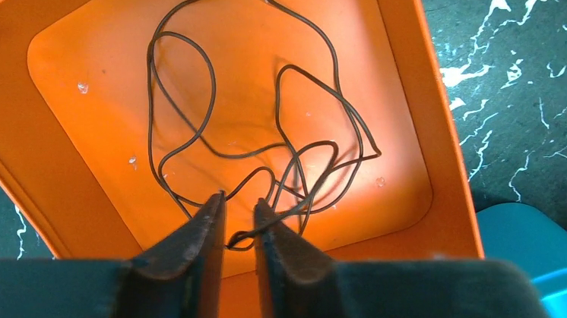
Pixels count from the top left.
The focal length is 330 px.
The side offset from the fingertips to the orange tray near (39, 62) works out to 11.1 cm left.
